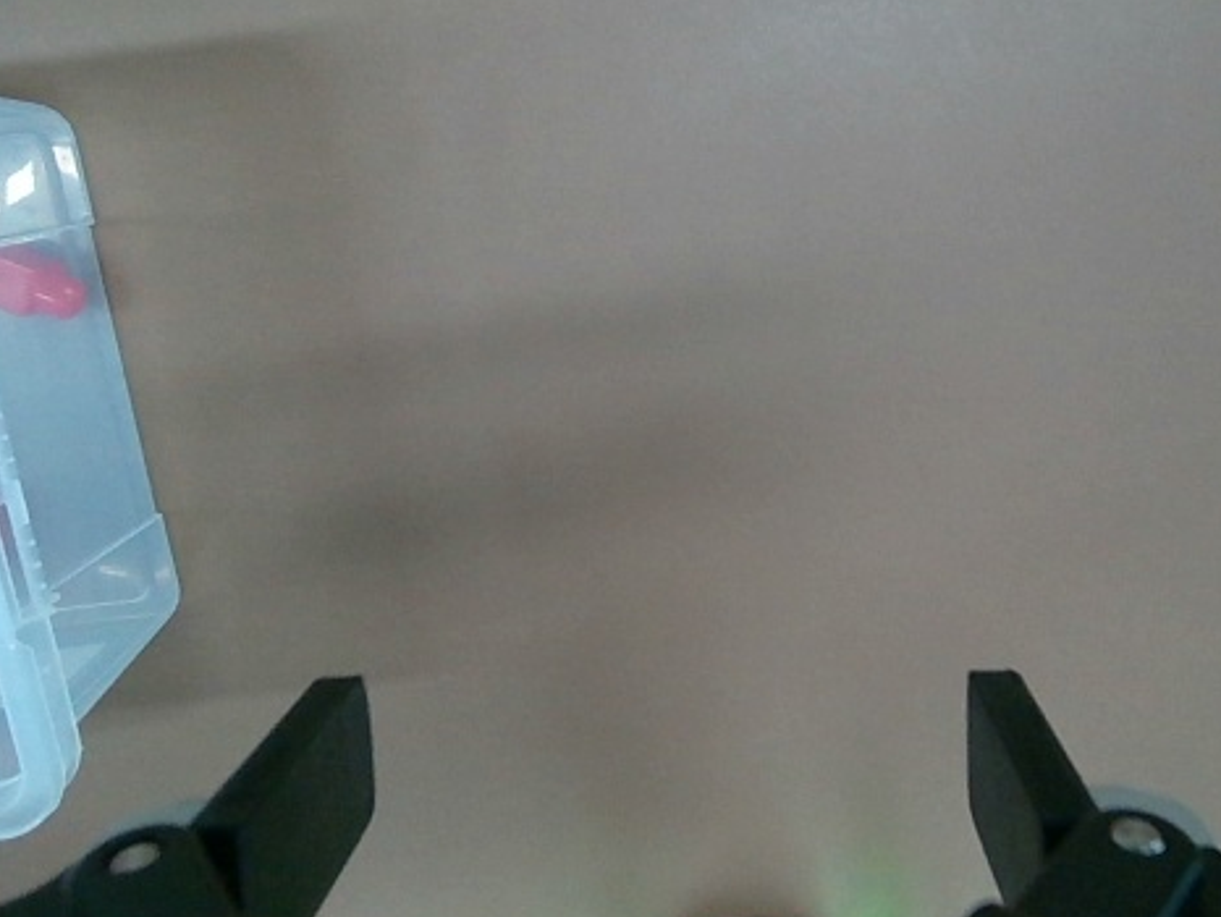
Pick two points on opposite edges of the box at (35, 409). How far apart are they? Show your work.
Real size ≈ 39.1 cm
Edges: (35, 106), (35, 823)
Size in the image = 823 − 106 = 717 px
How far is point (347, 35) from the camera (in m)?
0.599
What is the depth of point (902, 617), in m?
0.663
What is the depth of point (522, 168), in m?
0.613
